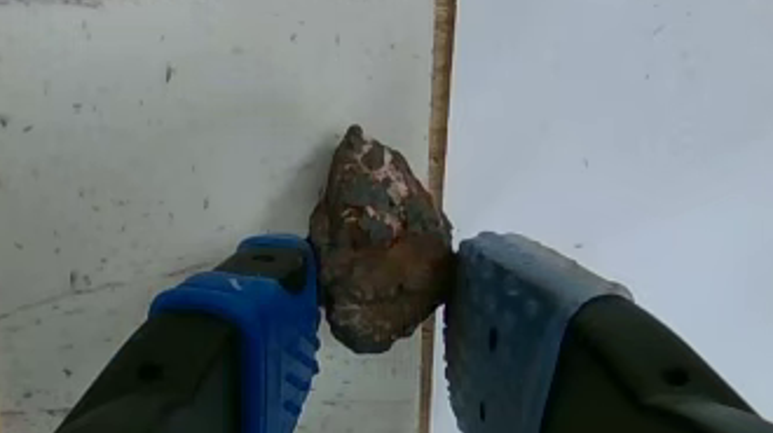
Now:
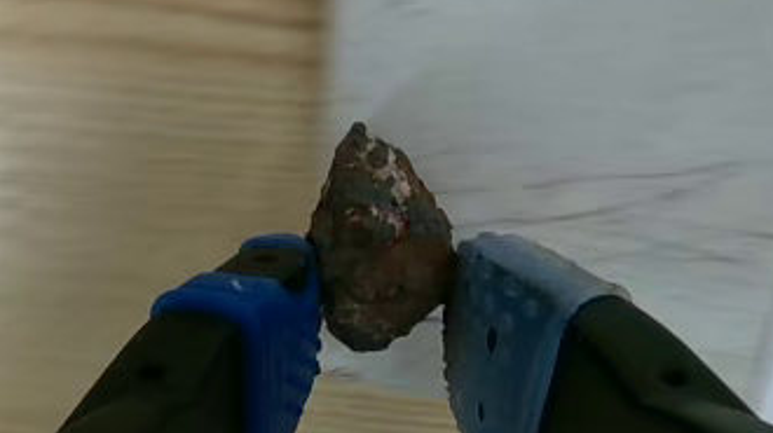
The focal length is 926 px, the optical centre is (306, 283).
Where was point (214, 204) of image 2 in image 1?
out of view
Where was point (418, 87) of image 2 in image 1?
[42, 196]
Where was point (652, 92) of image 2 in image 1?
[257, 177]
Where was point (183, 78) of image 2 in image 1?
out of view
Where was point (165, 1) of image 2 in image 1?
out of view
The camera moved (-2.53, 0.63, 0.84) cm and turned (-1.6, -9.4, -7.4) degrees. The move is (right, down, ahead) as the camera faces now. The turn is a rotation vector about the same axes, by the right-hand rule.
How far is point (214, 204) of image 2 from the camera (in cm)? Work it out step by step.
In image 1: out of view, so can't triangulate
Estimated depth ~ 13.5 cm
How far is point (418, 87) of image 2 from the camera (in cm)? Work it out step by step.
In image 1: (42, 196)
Lens distortion: small
Without the rotation = (42, 196) rotated by (1.6, 9.4, 7.4) degrees = (214, 150)
Disparity in x = 214 - 418 = -204 px
Pixels from centre = 214 - 306 = -92 px
Depth = (focal length * move right - pixels from centre * move ahead) / disparity = (926 * (-2.53) - (-92) * 0.84) / (-204) = (-2342.78 - (-77.28)) / (-204) = -2265.5 / (-204) = 11.1 cm
